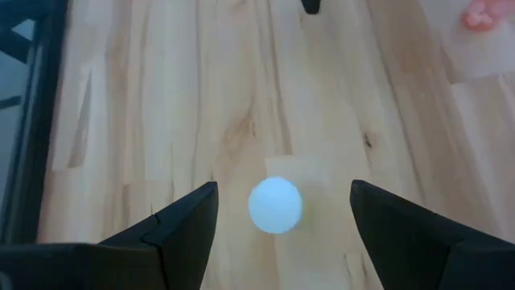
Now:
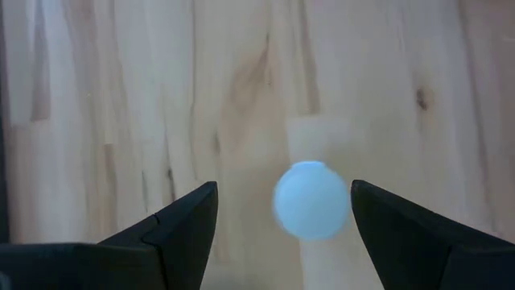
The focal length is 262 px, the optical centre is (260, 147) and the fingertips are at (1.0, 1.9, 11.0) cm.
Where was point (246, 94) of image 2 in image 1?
[235, 142]
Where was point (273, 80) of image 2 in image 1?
[256, 130]
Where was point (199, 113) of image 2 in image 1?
[199, 158]
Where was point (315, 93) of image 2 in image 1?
[288, 139]
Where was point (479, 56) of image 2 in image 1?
[406, 108]
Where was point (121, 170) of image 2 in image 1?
[134, 205]
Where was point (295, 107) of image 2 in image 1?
[273, 150]
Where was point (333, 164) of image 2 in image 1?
[304, 194]
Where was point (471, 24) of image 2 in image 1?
[397, 85]
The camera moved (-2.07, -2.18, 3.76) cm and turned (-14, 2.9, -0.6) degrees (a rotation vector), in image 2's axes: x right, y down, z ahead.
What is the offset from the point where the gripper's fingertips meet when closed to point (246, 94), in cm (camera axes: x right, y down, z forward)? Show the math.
In image 1: (235, 142)
Lens distortion: small
With the camera's turn undone = (235, 142) rotated by (14, -2.9, 0.6) degrees = (221, 76)
Shift in x = 221 - 246 = -25 px
Pixels from centre = 221 - 260 = -39 px
Depth = (focal length * move right - pixels from centre * move ahead) / shift = (262 * (-2.07) - (-39) * 3.76) / (-25) = (-542.34 - (-146.64)) / (-25) = -395.7 / (-25) = 15.8 cm
Right of the camera = (x - centre x) * depth / focal length = (246 - 260) * 15.8 / 262 = -0.8 cm
Down from the camera = (y - centre y) * depth / focal length = (94 - 147) * 15.8 / 262 = -3.2 cm
Offset = (right, down, depth) - fingertips = (-0.8, -3.2, 15.8) - (1.0, 1.9, 11.0) = (-1.8, -5.1, 4.8) cm
Between the fingers? no
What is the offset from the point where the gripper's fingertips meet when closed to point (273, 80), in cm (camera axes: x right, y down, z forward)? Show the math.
In image 1: (256, 130)
Lens distortion: small
With the camera's turn undone = (256, 130) rotated by (14, -2.9, 0.6) degrees = (243, 63)
Shift in x = 243 - 273 = -30 px
Pixels from centre = 243 - 260 = -17 px
Depth = (focal length * move right - pixels from centre * move ahead) / shift = (262 * (-2.07) - (-17) * 3.76) / (-30) = (-542.34 - (-63.92)) / (-30) = -478.42 / (-30) = 15.9 cm
Right of the camera = (x - centre x) * depth / focal length = (273 - 260) * 15.9 / 262 = 0.8 cm
Down from the camera = (y - centre y) * depth / focal length = (80 - 147) * 15.9 / 262 = -4.1 cm
Offset = (right, down, depth) - fingertips = (0.8, -4.1, 15.9) - (1.0, 1.9, 11.0) = (-0.2, -6.0, 4.9) cm
Between the fingers? no
